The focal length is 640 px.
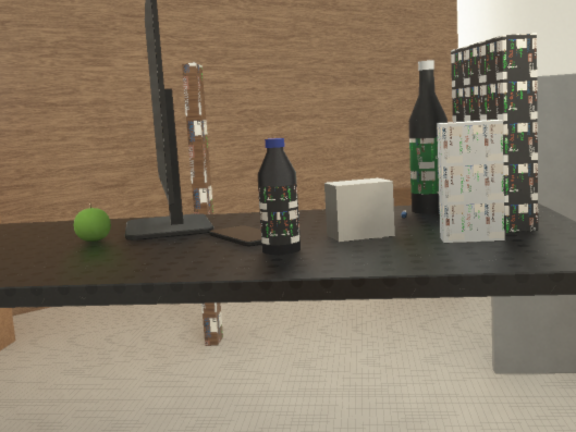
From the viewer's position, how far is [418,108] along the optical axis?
1.26 m

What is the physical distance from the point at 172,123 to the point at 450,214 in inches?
22.61

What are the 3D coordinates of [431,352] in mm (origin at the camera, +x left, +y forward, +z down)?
(-612, 2738, 580)

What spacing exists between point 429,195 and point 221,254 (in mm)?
479

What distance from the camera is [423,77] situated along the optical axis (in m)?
1.26

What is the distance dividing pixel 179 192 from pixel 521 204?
63.7cm

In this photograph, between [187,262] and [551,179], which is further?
[551,179]

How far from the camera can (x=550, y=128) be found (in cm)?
231.4

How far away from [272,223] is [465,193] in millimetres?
296

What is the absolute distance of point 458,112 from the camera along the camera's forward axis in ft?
3.87

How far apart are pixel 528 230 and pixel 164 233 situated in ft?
2.09

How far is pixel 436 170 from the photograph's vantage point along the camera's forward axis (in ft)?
4.14

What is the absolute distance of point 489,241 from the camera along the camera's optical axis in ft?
3.22

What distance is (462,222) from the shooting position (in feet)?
3.22

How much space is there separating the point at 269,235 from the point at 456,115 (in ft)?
1.50

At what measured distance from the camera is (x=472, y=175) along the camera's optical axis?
968 mm

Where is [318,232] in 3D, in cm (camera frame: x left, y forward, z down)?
(-5.5, 114.7, 2.9)

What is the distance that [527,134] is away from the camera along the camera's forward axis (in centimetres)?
101.8

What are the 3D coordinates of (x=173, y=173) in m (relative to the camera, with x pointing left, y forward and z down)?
(0.228, 1.259, -0.085)
